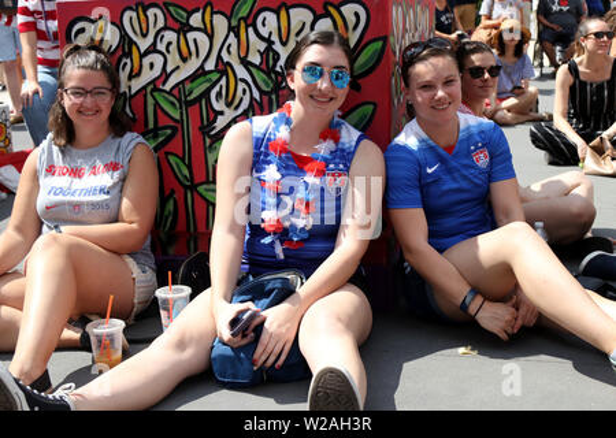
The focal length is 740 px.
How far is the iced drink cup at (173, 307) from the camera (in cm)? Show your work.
Edge pixels: (164, 286), (164, 330)
Actual size ≈ 20.3 cm
Apparent size = 330 - 286 = 44 px
Depth = focal length × actual size / apparent size = 740 × 20.3 / 44 = 341.4 cm
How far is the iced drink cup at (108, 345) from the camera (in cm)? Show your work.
Edge pixels: (103, 318), (103, 372)
Actual size ≈ 22.4 cm
Apparent size = 372 - 318 = 54 px
Depth = focal length × actual size / apparent size = 740 × 22.4 / 54 = 307.0 cm
